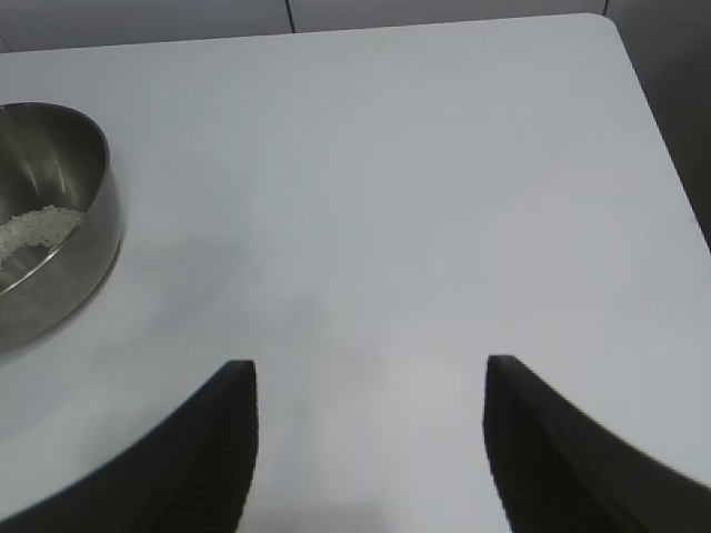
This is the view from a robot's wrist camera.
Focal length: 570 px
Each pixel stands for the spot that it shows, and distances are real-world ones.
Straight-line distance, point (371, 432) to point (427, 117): 29.6 cm.
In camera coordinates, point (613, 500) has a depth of 6.8 cm.
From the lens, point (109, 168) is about 37.5 cm away.
